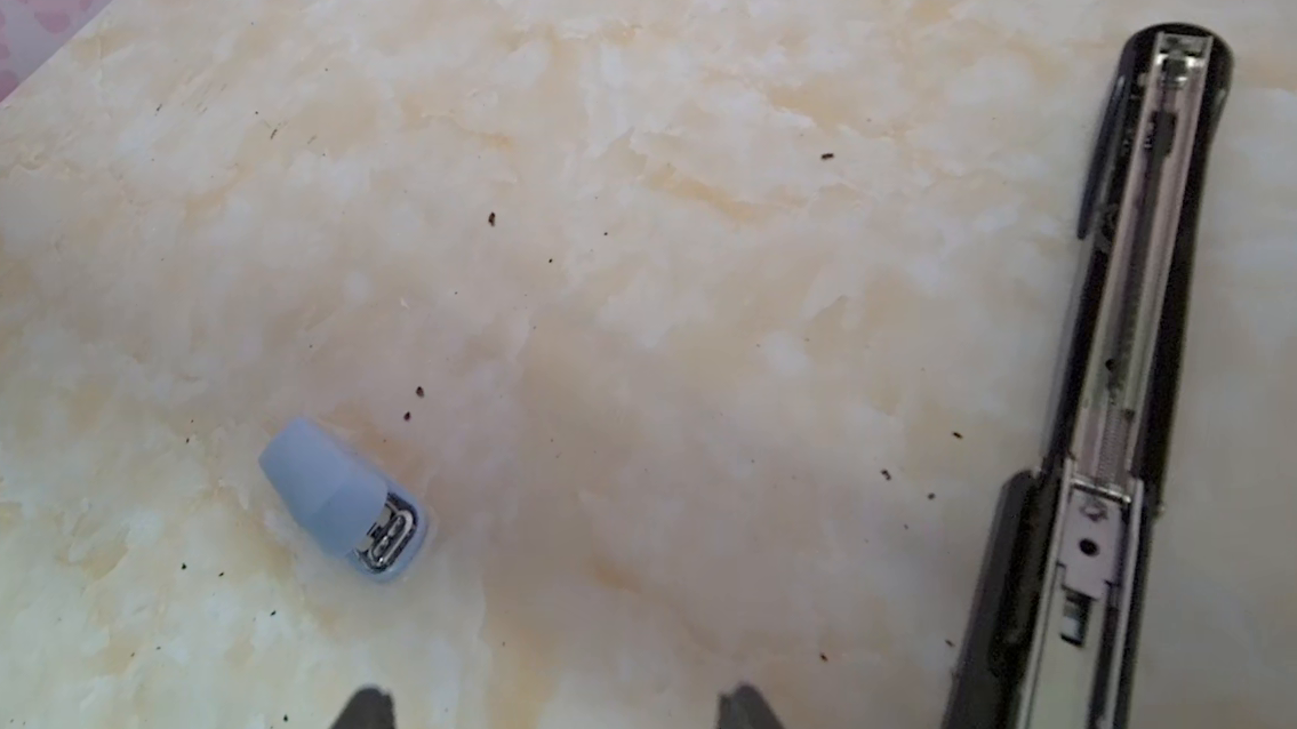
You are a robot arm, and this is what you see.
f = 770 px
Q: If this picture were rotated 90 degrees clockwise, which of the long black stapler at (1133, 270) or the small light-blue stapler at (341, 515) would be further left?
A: the small light-blue stapler
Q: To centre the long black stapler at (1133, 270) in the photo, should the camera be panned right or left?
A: right
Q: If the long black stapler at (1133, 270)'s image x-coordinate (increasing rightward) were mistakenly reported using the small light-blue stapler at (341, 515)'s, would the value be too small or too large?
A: too small
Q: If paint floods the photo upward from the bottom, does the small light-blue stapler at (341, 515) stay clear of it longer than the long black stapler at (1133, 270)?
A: no
